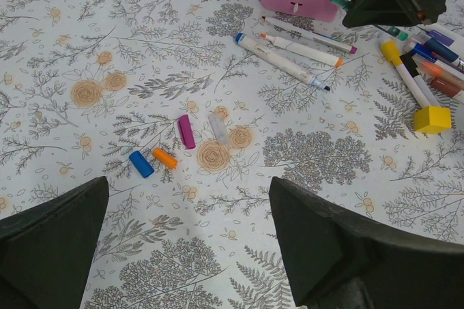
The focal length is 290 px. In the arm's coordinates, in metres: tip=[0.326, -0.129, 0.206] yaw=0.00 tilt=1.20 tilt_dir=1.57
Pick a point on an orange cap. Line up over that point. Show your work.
Orange cap: pixel (166, 159)
Spot straight below the gripper: (187, 220)
Gap right in the picture ≈ -0.024 m
Gap up in the picture ≈ 0.068 m
Picture right, in the arm's axes = (cos(yaw), sin(yaw)) = (cos(0.00), sin(0.00)) = (1.000, 0.000)
Picture up, in the arm's axes = (-sin(yaw), cos(yaw)) = (0.000, 1.000)
Move = gap right × picture right + gap up × picture up = -0.024 × (1.000, 0.000) + 0.068 × (0.000, 1.000) = (-0.024, 0.068) m
Target = tip + move = (0.326, -0.129) + (-0.024, 0.068) = (0.302, -0.061) m
Length of the move = √((-0.024)² + 0.068²) = 0.072 m
Lined up before moving (within 0.02 m)? 0.072 ≥ 0.02, so no
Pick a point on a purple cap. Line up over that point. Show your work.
Purple cap: pixel (186, 134)
Spot straight below the gripper: (187, 220)
Gap right in the picture ≈ -0.002 m
Gap up in the picture ≈ 0.099 m
Picture right, in the arm's axes = (cos(yaw), sin(yaw)) = (cos(0.00), sin(0.00)) = (1.000, 0.000)
Picture up, in the arm's axes = (-sin(yaw), cos(yaw)) = (0.000, 1.000)
Move = gap right × picture right + gap up × picture up = -0.002 × (1.000, 0.000) + 0.099 × (0.000, 1.000) = (-0.002, 0.099) m
Target = tip + move = (0.326, -0.129) + (-0.002, 0.099) = (0.324, -0.030) m
Length of the move = √((-0.002)² + 0.099²) = 0.099 m
Lined up before moving (within 0.02 m)? 0.099 ≥ 0.02, so no
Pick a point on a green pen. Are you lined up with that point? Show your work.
Green pen: pixel (337, 0)
Spot straight below the gripper: (187, 220)
Gap right in the picture ≈ 0.169 m
Gap up in the picture ≈ 0.237 m
Picture right, in the arm's axes = (cos(yaw), sin(yaw)) = (cos(0.00), sin(0.00)) = (1.000, 0.000)
Picture up, in the arm's axes = (-sin(yaw), cos(yaw)) = (0.000, 1.000)
Move = gap right × picture right + gap up × picture up = 0.169 × (1.000, 0.000) + 0.237 × (0.000, 1.000) = (0.169, 0.237) m
Target = tip + move = (0.326, -0.129) + (0.169, 0.237) = (0.495, 0.108) m
Length of the move = √(0.169² + 0.237²) = 0.291 m
Lined up (within 0.02 m)? 0.291 ≥ 0.02, so no
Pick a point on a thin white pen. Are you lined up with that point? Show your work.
Thin white pen: pixel (286, 44)
Spot straight below the gripper: (187, 220)
Gap right in the picture ≈ 0.131 m
Gap up in the picture ≈ 0.228 m
Picture right, in the arm's axes = (cos(yaw), sin(yaw)) = (cos(0.00), sin(0.00)) = (1.000, 0.000)
Picture up, in the arm's axes = (-sin(yaw), cos(yaw)) = (0.000, 1.000)
Move = gap right × picture right + gap up × picture up = 0.131 × (1.000, 0.000) + 0.228 × (0.000, 1.000) = (0.131, 0.228) m
Target = tip + move = (0.326, -0.129) + (0.131, 0.228) = (0.457, 0.099) m
Length of the move = √(0.131² + 0.228²) = 0.263 m
Lined up (within 0.02 m)? 0.263 ≥ 0.02, so no
